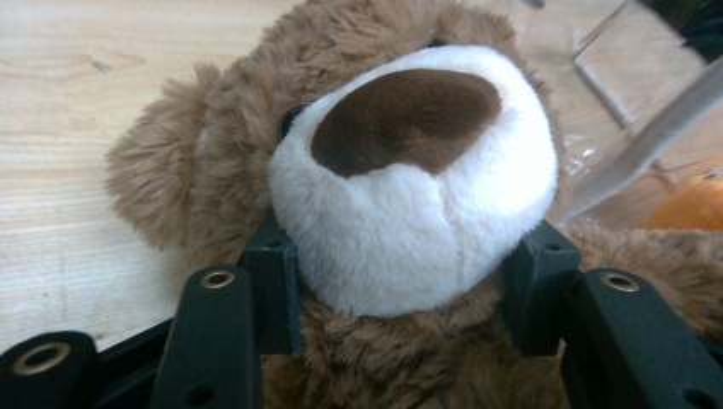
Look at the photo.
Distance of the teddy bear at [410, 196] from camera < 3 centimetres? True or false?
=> False
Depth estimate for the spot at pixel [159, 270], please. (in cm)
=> 15.2 centimetres
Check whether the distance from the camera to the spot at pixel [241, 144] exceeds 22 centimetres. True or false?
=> False
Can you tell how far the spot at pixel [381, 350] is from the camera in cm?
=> 8.4 centimetres
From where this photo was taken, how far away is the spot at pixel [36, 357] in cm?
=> 5.5 centimetres
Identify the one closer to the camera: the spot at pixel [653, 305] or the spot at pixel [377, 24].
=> The spot at pixel [653, 305]
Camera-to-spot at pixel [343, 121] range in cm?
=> 8.3 centimetres
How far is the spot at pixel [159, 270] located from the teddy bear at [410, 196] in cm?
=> 12.4 centimetres
